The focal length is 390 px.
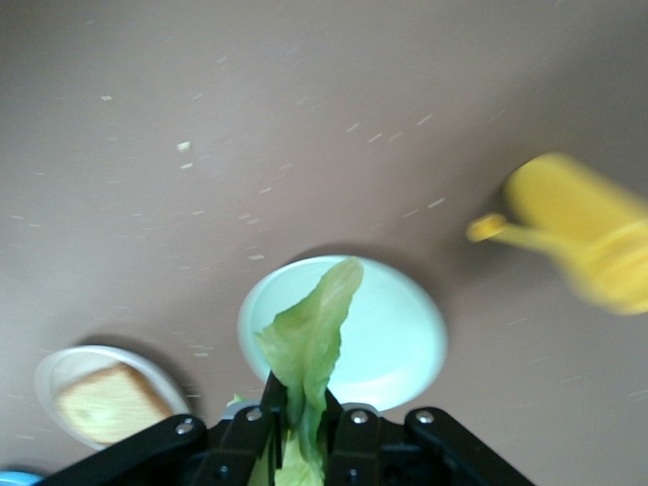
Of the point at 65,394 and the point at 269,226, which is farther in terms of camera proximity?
the point at 65,394

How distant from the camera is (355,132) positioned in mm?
322

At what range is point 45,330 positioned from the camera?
500 mm

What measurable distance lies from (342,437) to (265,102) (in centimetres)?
28.3

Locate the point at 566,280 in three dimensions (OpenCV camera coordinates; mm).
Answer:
(215, 33, 349)

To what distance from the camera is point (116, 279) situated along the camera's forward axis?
1.446 feet

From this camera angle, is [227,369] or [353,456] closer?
[353,456]

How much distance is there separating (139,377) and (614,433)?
1.800 feet

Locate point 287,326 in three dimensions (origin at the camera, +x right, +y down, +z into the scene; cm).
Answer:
(-1.4, 3.0, 14.3)

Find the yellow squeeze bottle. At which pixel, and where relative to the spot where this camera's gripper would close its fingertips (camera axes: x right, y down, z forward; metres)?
(583, 241), offset (0.144, -0.061, 0.037)

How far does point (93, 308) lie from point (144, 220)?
0.15 metres

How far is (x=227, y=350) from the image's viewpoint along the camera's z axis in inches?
18.17

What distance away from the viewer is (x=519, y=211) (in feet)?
1.07

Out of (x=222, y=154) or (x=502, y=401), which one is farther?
(x=502, y=401)

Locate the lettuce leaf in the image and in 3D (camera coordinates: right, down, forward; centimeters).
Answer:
[309, 340], at (-0.6, 3.4, 13.9)

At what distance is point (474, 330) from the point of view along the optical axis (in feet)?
1.28

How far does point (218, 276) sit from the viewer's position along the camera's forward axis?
16.30 inches

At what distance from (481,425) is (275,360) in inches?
15.75

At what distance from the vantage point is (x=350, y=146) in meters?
0.33
